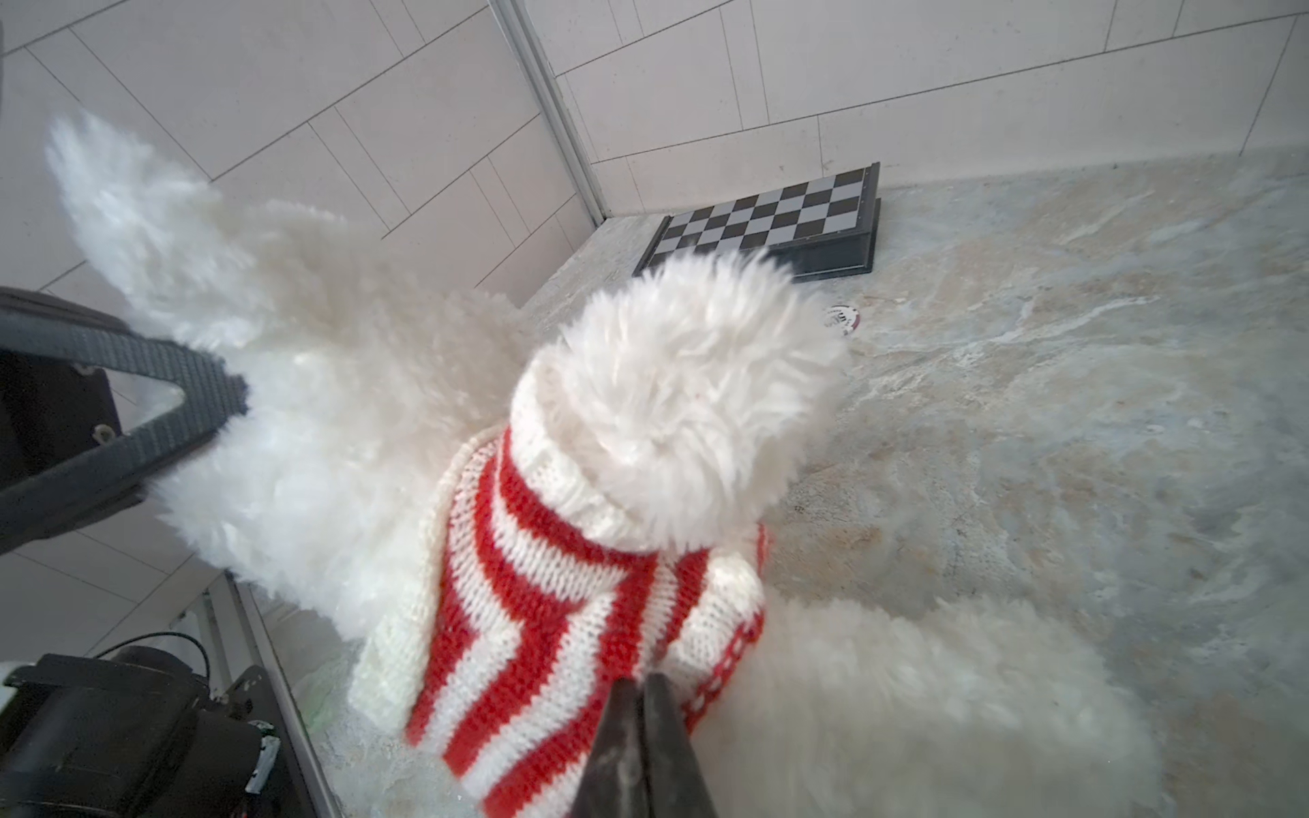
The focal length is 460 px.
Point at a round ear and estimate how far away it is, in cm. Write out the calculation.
Pixel: (697, 362)
Endpoints: (595, 485), (800, 289)
Size in pixels = √((800 - 595)² + (485 - 289)²) = 284 px
True size ≈ 5.5 cm
Distance = focal length × true size / size in pixels = 460 × 5.5 / 284 = 8.9 cm
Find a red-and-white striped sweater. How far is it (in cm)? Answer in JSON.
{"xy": [561, 615], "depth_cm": 9.8}
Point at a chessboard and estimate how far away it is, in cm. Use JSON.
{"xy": [811, 223], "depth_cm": 45.7}
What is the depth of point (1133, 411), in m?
0.268
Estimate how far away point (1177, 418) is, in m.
0.257
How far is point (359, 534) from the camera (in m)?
0.120
